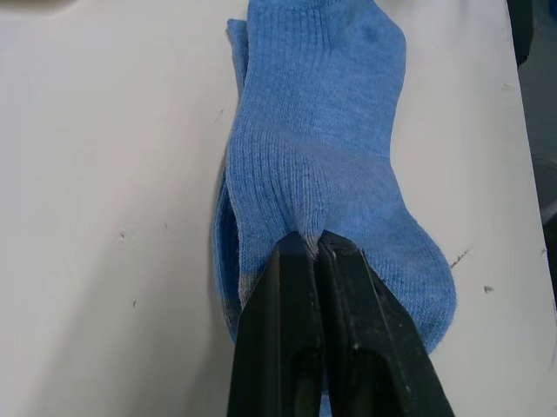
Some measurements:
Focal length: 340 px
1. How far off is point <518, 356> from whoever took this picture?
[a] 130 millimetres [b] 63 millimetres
a
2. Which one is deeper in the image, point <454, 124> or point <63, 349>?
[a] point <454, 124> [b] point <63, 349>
a
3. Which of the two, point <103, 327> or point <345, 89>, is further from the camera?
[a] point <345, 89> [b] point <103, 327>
a
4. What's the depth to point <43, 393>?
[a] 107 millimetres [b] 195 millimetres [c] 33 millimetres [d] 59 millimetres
a
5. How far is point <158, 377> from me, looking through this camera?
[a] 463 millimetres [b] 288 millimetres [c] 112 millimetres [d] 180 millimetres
c
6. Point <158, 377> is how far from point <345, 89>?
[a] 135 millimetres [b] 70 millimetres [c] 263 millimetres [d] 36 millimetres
a
